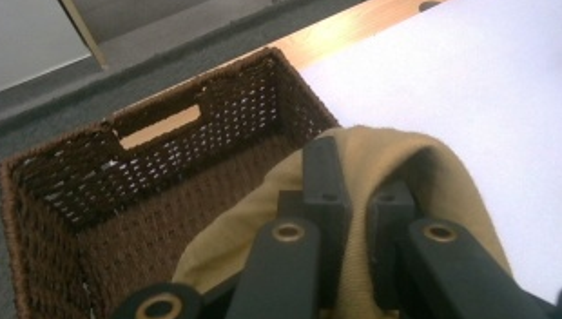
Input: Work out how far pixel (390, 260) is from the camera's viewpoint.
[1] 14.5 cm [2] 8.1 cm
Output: [2]
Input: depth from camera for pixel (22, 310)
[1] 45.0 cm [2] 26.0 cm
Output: [2]
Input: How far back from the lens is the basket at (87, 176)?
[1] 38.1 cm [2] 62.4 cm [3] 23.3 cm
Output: [1]
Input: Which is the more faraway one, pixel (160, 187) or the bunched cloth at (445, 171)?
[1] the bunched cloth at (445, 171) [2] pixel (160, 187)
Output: [2]
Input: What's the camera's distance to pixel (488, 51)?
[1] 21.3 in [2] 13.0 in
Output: [1]
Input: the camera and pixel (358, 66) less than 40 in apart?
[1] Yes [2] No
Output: [1]
